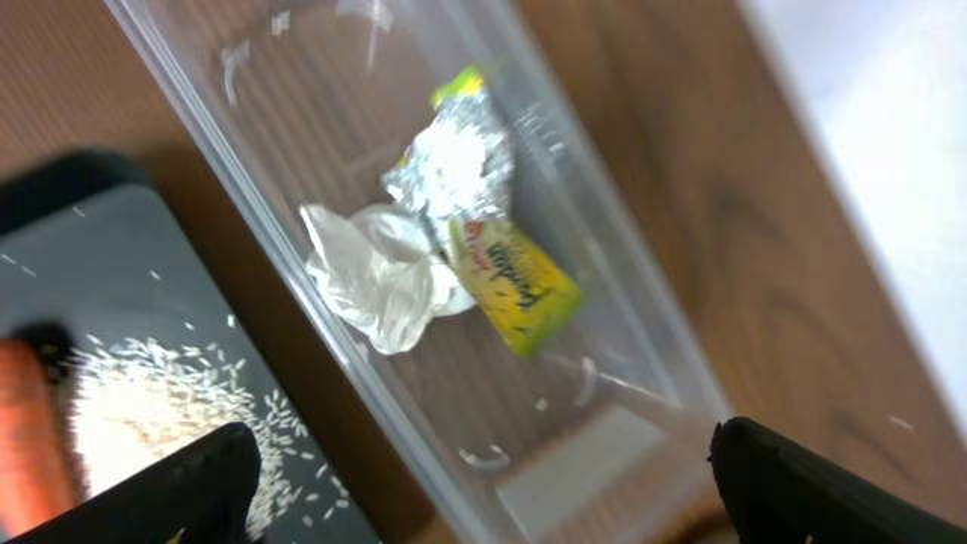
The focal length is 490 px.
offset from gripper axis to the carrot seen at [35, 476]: left 0.206 m, then down 0.110 m
